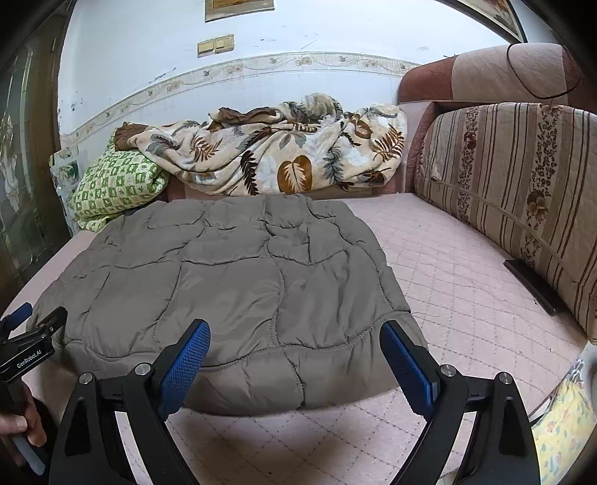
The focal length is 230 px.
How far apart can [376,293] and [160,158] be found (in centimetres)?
74.4

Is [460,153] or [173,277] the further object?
[460,153]

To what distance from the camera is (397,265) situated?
0.344 m

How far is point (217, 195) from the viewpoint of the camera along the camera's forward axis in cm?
68.5

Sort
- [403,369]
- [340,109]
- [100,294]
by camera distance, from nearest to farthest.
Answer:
[403,369] → [100,294] → [340,109]

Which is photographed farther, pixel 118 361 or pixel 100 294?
pixel 100 294

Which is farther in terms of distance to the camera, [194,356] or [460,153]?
[460,153]

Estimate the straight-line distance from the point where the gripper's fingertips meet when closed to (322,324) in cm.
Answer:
4.3

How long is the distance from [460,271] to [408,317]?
23.3 centimetres

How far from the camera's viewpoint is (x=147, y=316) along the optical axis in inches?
6.29

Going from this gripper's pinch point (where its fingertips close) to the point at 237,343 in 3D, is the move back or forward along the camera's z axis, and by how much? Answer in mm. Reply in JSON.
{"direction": "forward", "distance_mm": 24}

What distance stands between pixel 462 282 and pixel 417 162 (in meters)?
0.536

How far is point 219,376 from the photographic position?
140mm

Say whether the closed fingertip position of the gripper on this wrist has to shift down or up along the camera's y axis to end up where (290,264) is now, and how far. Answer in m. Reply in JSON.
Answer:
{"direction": "up", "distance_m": 0.029}

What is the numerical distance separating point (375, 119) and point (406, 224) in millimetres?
464

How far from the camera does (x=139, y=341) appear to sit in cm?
14.5

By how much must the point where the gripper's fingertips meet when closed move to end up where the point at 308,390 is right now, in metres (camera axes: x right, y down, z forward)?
(0.008, 0.057, 0.011)

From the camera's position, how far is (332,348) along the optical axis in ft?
0.501

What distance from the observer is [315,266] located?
0.734 ft

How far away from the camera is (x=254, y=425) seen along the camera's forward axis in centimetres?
15.6

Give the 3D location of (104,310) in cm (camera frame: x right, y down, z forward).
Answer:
(-18.2, 5.1, 15.8)

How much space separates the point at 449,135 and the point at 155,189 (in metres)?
0.918

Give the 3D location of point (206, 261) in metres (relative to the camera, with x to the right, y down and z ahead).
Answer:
(-0.085, 0.005, 0.210)

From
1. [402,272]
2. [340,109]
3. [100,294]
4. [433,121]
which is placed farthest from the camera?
[340,109]

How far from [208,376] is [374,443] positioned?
0.472 feet

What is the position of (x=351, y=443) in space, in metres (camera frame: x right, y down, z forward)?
(0.046, 0.153, 0.137)

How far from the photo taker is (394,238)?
42.1cm
